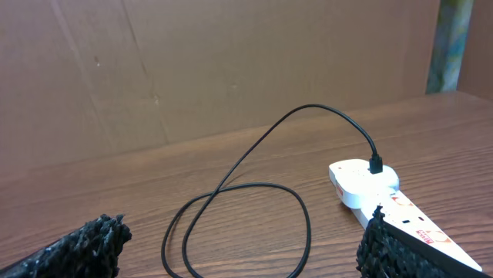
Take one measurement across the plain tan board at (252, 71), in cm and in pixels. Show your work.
Physical size ≈ 66.8 cm
Edges: (149, 71), (427, 71)
Apparent size = 427 - 149 = 278 px
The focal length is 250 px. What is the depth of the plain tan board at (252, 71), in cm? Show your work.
Depth = focal length · physical size / apparent size = 250 · 66.8 / 278 = 60.1 cm
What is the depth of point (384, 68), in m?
0.600
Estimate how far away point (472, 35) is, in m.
0.557
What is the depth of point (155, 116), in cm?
61.6
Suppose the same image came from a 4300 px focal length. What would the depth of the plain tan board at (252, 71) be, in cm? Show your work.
Depth = focal length · physical size / apparent size = 4300 · 66.8 / 278 = 1033.2 cm
